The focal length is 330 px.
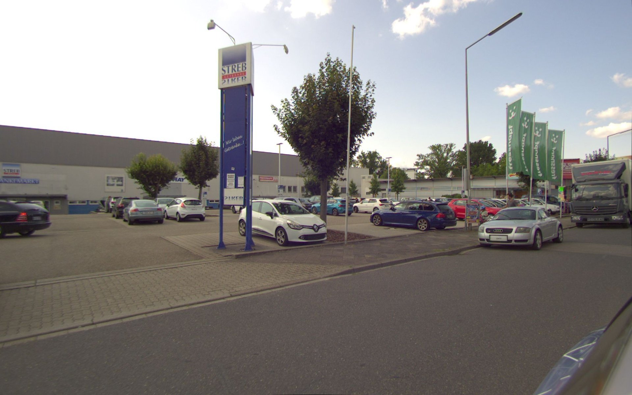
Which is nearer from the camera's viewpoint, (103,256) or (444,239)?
(103,256)

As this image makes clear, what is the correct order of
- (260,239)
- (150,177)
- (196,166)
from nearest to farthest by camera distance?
(260,239) < (196,166) < (150,177)

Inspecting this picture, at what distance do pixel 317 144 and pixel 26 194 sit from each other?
182ft

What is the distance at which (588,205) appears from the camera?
17728 millimetres

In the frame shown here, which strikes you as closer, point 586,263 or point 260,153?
point 586,263

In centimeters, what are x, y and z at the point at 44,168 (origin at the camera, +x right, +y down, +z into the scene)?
(-4087, -370, 4990)

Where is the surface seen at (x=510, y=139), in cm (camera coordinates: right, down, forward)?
(1147, -304, 1887)

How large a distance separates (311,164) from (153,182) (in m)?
31.4

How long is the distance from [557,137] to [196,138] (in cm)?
2863

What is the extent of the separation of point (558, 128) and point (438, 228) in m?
17.7

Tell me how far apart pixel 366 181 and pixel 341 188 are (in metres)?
6.79

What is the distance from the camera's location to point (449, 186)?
6007 cm

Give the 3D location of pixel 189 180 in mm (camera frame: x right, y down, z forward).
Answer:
(-10065, -1074, 26804)

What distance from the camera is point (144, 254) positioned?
8.82 meters

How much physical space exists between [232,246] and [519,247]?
9324 mm

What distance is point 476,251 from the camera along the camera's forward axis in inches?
402

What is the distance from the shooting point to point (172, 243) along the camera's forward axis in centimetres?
1098

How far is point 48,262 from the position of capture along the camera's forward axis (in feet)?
26.0

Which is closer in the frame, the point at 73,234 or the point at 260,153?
the point at 73,234

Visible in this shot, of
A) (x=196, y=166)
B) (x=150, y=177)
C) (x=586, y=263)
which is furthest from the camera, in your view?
(x=150, y=177)

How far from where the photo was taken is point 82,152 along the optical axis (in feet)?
173

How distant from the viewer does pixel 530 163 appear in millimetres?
21491

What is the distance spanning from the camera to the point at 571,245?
1059 cm
